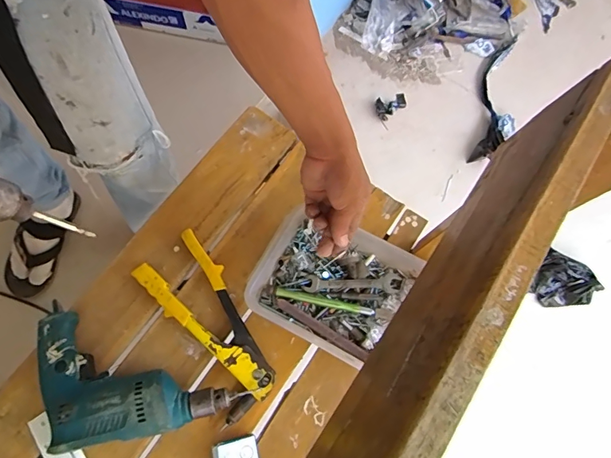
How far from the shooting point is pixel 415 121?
1.211 m

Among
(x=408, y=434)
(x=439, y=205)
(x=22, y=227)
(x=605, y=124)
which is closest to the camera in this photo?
(x=408, y=434)

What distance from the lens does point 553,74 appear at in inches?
50.26

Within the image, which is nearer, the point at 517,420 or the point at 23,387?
the point at 23,387

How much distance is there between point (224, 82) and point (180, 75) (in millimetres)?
123

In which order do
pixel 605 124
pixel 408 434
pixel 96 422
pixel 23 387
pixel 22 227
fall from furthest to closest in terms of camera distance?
pixel 22 227 → pixel 23 387 → pixel 96 422 → pixel 605 124 → pixel 408 434

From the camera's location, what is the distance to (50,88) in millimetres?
470

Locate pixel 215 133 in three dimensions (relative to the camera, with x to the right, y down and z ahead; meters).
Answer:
(-0.257, -0.275, 1.206)

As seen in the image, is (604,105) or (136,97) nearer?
(604,105)

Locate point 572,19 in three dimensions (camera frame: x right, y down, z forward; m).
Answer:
(0.830, -0.653, 1.308)

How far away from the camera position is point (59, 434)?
1.594ft

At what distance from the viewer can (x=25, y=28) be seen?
1.326ft

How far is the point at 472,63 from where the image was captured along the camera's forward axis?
49.39 inches

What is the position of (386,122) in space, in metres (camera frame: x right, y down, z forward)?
(0.227, -0.302, 1.188)

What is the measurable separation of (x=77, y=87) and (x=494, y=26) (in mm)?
1250

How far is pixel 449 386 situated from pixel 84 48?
19.10 inches

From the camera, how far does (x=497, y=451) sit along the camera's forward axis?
1.267m

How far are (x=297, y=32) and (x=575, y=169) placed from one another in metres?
0.245

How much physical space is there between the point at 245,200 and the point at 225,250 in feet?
0.273

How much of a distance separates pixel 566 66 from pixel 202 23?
107.3 cm

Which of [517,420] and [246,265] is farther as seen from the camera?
[517,420]

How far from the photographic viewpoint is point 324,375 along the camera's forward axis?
56.8 centimetres

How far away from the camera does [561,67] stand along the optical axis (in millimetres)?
1271
